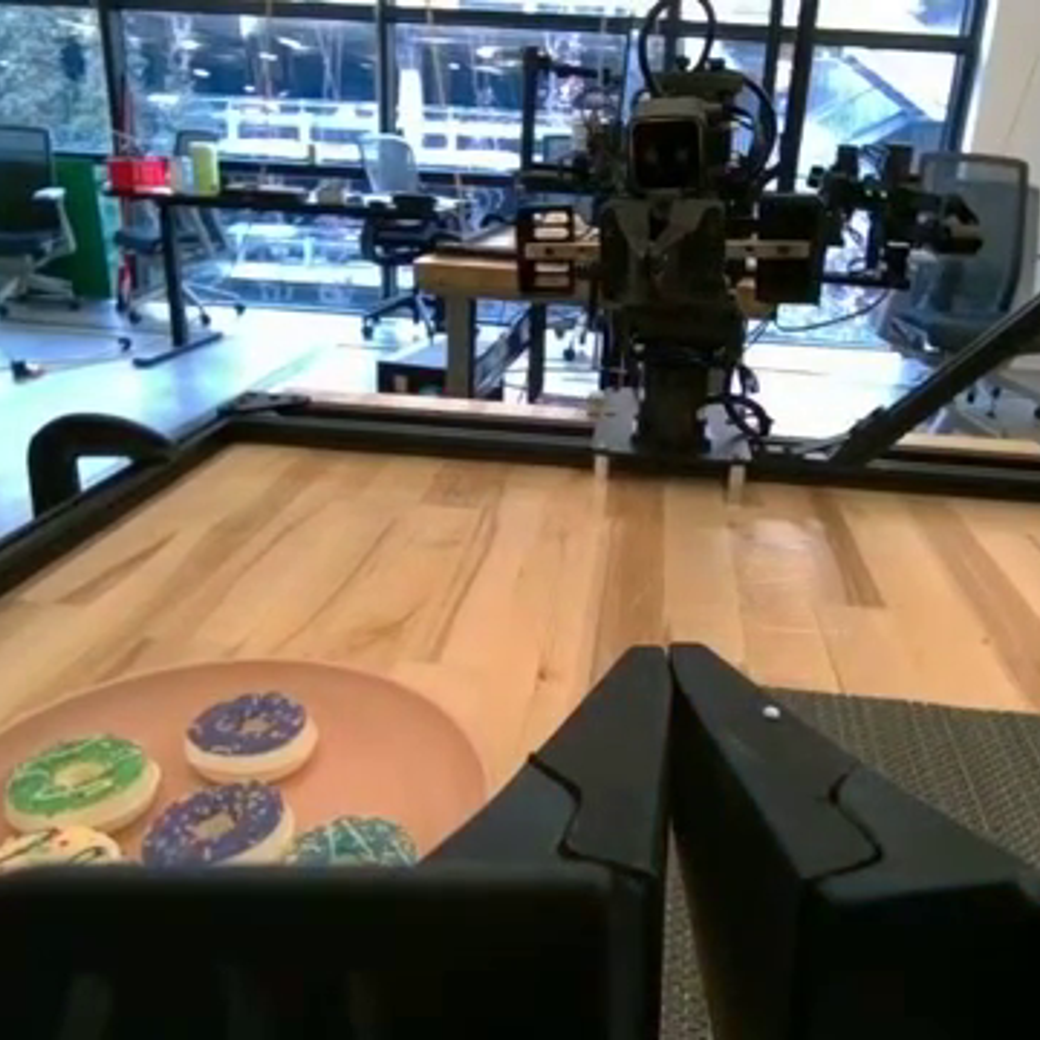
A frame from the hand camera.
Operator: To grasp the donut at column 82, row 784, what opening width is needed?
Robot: roughly 4.9 cm
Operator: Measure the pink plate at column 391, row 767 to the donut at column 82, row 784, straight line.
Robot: roughly 10.9 cm
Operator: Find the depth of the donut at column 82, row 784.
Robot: roughly 33.1 cm
